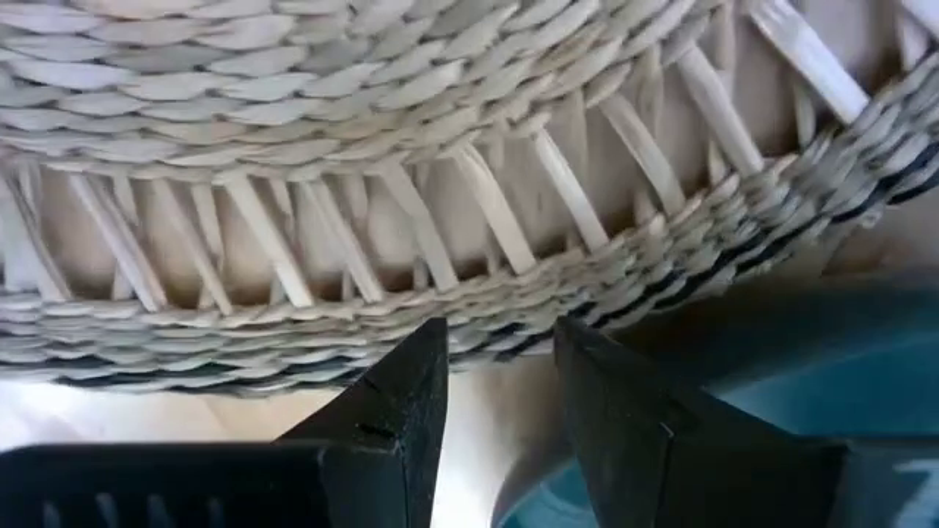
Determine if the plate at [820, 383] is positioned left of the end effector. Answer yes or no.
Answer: No
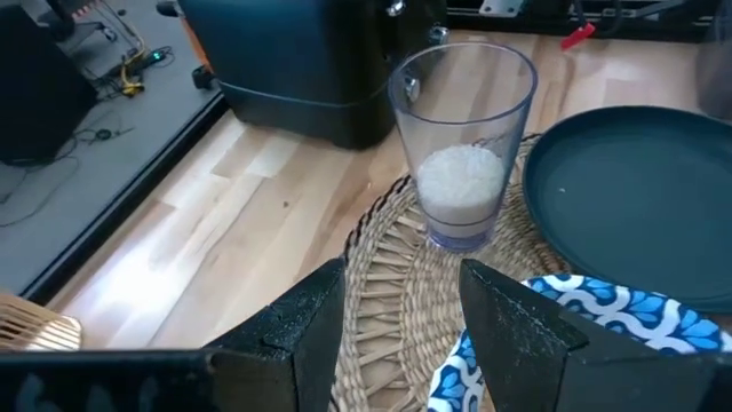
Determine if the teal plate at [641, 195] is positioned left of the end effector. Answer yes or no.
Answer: No
